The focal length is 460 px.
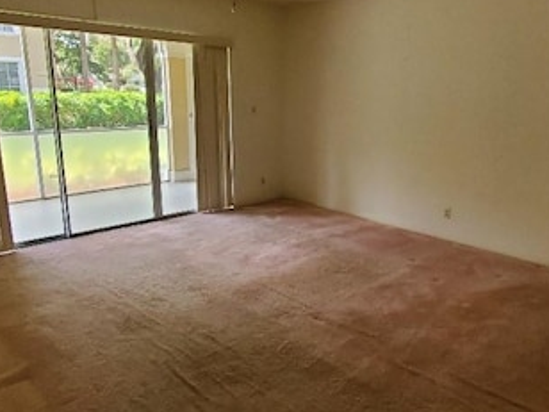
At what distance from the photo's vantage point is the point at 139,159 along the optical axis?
7571mm

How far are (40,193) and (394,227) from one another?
15.5 ft

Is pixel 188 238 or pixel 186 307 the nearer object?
pixel 186 307

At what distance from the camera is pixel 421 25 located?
445 centimetres

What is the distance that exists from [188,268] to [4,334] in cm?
137

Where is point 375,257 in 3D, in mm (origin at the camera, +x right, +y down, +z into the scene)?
(927, 467, 4139)

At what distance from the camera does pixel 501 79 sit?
395cm

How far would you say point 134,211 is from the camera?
5798 mm

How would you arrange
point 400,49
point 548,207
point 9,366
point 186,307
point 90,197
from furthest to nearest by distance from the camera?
1. point 90,197
2. point 400,49
3. point 548,207
4. point 186,307
5. point 9,366

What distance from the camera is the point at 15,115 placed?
21.7 ft

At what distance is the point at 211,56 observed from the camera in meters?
5.31

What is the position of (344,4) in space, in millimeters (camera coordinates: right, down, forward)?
(811, -2276, 5132)

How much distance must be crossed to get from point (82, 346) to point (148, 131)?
9.37 ft

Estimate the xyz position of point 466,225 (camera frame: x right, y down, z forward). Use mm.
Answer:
(1917, 194, 4450)

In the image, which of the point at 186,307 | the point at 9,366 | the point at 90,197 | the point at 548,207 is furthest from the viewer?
the point at 90,197

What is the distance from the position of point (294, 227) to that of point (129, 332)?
245cm

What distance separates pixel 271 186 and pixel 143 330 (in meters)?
3.61

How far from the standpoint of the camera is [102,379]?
250 centimetres

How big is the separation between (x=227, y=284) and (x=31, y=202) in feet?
12.7

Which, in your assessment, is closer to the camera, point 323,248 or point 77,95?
point 323,248

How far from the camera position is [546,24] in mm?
3592

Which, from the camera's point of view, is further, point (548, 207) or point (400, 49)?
point (400, 49)

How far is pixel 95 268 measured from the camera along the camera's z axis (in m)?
3.98
